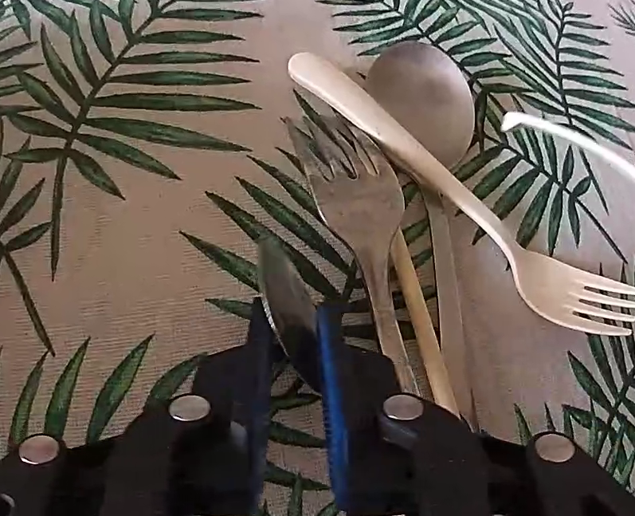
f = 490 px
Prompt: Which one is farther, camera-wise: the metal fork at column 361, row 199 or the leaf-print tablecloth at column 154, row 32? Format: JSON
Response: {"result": "leaf-print tablecloth"}

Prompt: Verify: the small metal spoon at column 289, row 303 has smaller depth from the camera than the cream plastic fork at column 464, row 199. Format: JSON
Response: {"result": true}

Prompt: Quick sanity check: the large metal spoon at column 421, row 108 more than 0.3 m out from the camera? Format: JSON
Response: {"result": false}

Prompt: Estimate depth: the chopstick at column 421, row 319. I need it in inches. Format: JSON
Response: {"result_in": 5.5}

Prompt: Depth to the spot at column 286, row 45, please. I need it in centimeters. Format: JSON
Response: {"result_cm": 17.7}

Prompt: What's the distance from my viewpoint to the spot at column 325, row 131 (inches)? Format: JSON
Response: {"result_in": 6.3}

